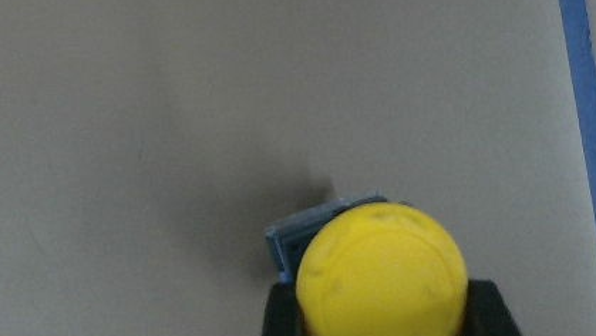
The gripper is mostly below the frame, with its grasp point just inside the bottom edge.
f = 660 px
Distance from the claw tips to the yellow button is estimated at 2 cm.
